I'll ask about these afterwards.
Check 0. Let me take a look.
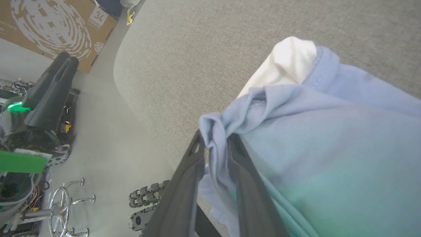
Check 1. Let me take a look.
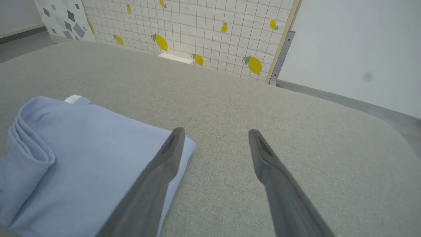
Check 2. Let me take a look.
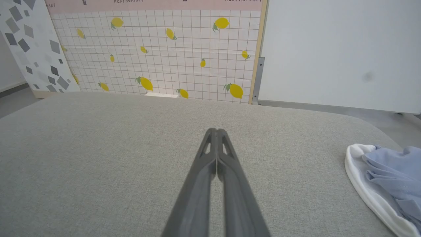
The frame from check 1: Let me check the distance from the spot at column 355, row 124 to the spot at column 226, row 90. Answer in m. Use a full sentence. As the crow flies, the spot at column 355, row 124 to the spot at column 226, row 90 is 0.296 m.
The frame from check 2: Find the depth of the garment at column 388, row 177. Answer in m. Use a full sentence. The range from the camera to the garment at column 388, row 177 is 0.230 m.
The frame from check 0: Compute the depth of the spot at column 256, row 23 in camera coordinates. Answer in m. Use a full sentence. The camera sees the spot at column 256, row 23 at a depth of 0.177 m.
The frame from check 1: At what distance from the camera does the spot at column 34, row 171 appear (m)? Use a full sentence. The estimated depth of the spot at column 34, row 171 from the camera is 0.161 m.
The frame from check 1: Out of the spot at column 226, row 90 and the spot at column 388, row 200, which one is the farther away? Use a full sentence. Checking the spot at column 226, row 90 against the spot at column 388, row 200, the farther from the camera turns out to be the spot at column 226, row 90.
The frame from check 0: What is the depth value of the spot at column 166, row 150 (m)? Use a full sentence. From the lens, the spot at column 166, row 150 is about 0.235 m away.
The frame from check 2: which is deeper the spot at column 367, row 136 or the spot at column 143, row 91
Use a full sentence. Measured from the camera, the farther of the spot at column 367, row 136 and the spot at column 143, row 91 is the spot at column 143, row 91.
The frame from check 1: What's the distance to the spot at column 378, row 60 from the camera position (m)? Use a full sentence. Along the camera's viewing axis, the spot at column 378, row 60 is 0.838 m out.
